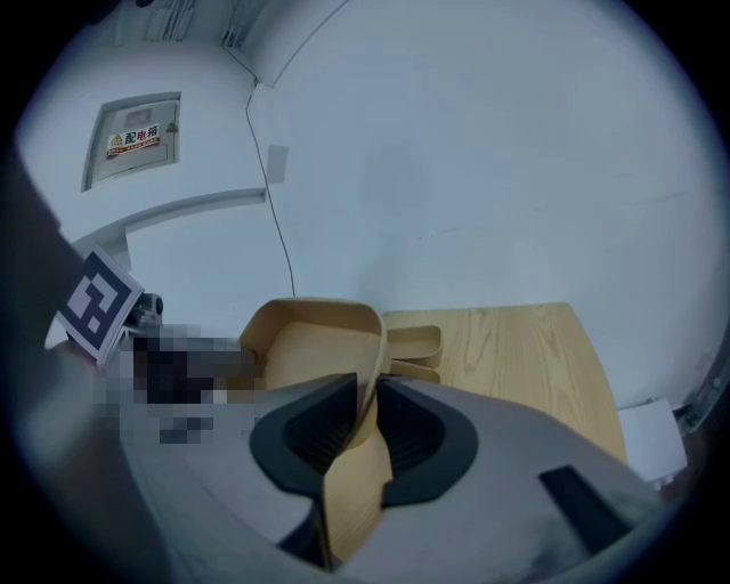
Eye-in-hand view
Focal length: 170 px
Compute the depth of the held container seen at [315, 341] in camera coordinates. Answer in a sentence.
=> Its depth is about 164 mm.
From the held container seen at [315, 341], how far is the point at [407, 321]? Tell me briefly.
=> About 434 mm apart.
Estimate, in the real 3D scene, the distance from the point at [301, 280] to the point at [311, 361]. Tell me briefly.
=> ~780 mm
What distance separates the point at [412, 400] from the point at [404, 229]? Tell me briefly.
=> roughly 511 mm
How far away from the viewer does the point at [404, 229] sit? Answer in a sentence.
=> That's 512 mm.
